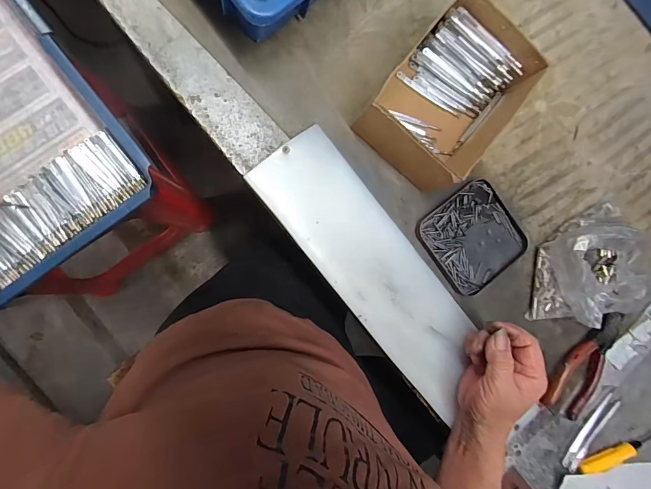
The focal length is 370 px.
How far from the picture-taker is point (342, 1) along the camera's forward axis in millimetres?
387

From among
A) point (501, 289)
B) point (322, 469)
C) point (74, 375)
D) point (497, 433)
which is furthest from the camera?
point (74, 375)

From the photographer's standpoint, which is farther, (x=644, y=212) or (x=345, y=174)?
(x=644, y=212)

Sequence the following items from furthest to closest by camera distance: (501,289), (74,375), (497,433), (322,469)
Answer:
(74,375) > (501,289) > (497,433) > (322,469)

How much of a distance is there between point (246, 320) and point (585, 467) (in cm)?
41.1

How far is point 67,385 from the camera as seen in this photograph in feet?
2.860

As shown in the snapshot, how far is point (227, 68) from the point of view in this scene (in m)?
0.362

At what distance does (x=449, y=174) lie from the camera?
0.343 meters

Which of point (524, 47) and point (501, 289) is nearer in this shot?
point (524, 47)

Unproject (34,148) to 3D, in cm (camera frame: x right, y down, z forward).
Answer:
(-38.4, -12.6, 45.5)

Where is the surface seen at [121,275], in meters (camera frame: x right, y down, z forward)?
(-0.469, 0.070, 0.806)

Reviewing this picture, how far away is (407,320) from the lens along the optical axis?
0.392 meters

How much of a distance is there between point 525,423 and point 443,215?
0.816 ft

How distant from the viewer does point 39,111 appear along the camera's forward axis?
1.515ft

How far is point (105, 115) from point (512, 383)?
1.712 ft

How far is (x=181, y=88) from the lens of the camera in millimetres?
351

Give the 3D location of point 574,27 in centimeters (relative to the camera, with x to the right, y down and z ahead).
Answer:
(28.5, -25.0, 44.5)

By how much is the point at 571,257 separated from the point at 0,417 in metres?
0.489

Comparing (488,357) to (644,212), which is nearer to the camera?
(488,357)

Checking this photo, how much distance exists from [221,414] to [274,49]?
34.2cm

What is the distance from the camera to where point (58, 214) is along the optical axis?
43.9cm

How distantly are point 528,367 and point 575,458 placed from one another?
0.606 feet

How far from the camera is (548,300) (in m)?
0.420
